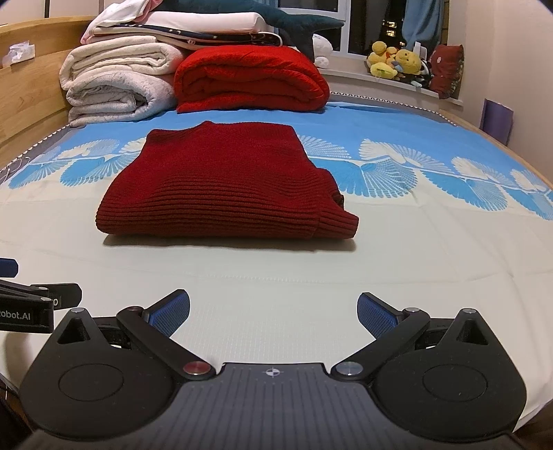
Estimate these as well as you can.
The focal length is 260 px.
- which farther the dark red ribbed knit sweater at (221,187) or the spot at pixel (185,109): The spot at pixel (185,109).
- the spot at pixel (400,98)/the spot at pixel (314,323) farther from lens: The spot at pixel (400,98).
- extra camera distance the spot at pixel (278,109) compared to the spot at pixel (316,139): 26.1cm.
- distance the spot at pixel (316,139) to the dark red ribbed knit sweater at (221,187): 42.9cm.
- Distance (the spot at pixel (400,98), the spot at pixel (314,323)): 152.4cm.
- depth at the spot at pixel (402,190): 44.1cm.
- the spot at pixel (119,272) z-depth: 26.7cm.
